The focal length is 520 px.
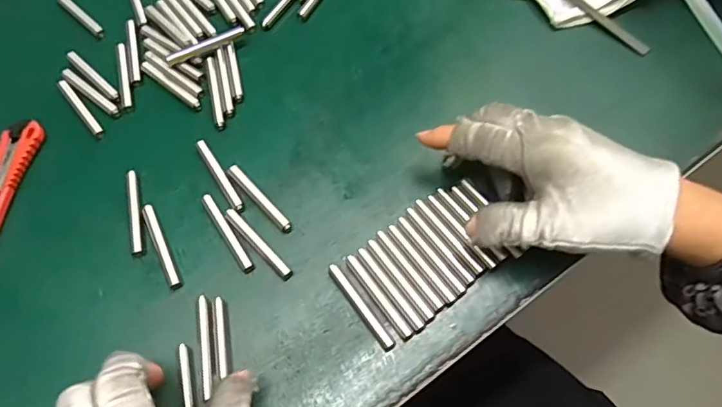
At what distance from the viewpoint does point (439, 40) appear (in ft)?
1.24

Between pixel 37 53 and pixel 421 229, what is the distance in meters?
0.32

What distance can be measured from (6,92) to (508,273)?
0.38 meters

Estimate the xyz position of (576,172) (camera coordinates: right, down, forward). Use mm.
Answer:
(108, -15, 260)

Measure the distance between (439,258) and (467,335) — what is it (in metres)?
0.05

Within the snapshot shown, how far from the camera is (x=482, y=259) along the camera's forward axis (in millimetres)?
303

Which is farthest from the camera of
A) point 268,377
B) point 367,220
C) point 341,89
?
point 341,89

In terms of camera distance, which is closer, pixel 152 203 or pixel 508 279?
pixel 508 279

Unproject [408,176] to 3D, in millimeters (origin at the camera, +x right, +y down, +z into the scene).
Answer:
(31, -18, 334)

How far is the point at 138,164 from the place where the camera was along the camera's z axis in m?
0.35

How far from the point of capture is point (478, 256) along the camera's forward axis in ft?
1.00

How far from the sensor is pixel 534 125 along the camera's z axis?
0.926ft

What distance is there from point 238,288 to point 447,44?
22.6 cm

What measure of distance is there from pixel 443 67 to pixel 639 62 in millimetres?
138

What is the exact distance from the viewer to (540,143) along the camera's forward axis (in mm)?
270

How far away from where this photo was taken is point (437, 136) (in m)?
0.30

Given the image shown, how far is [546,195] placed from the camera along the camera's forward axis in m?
0.27

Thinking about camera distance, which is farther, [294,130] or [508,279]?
[294,130]

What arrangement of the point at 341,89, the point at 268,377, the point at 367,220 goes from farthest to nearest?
the point at 341,89
the point at 367,220
the point at 268,377

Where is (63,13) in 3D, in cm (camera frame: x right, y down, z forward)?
(-23.5, -15.0, 40.9)

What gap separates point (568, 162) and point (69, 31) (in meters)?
0.38

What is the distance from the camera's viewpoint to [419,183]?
1.084 feet

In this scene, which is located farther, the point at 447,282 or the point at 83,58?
the point at 83,58
